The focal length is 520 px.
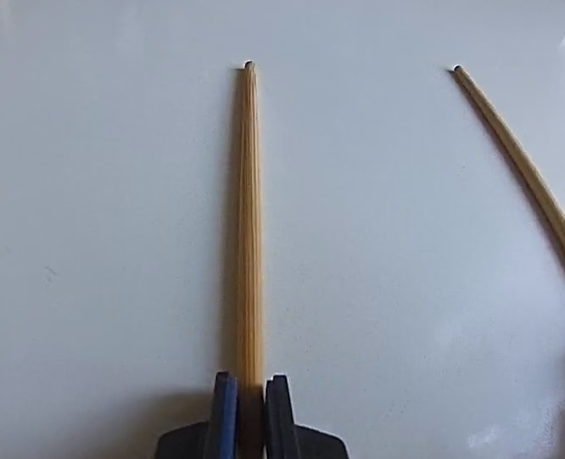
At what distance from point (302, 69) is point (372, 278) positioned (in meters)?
0.10

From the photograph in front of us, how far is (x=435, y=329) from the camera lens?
0.15 meters

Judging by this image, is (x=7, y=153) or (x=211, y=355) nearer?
(x=211, y=355)

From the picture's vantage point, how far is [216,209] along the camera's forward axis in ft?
0.53

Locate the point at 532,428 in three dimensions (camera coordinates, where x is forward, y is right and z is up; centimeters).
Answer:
(13.8, 7.8, -5.9)

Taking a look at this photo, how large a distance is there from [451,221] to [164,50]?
0.13 meters

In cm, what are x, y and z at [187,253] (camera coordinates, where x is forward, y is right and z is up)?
(15.0, -2.8, -0.7)

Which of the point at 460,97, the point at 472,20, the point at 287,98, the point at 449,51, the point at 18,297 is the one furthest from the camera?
the point at 472,20

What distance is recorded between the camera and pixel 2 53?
0.620 ft

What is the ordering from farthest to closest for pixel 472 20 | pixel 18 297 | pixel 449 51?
pixel 472 20 → pixel 449 51 → pixel 18 297

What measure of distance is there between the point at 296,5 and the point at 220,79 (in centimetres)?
7.4

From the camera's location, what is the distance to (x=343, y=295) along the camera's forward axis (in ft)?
0.50

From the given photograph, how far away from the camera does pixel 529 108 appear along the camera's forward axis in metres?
0.23

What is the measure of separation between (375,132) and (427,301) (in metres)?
0.07

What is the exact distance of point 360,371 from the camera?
0.457 ft

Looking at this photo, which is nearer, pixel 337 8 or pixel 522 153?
pixel 522 153

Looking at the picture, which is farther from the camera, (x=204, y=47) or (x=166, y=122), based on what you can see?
(x=204, y=47)

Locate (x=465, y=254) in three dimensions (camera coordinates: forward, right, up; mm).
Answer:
(170, 63, -8)

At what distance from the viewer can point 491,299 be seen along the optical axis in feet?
0.53

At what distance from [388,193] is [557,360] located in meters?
0.08

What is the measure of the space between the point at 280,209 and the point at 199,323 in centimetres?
4.7

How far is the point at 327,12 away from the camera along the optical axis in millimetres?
242

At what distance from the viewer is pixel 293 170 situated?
0.18m
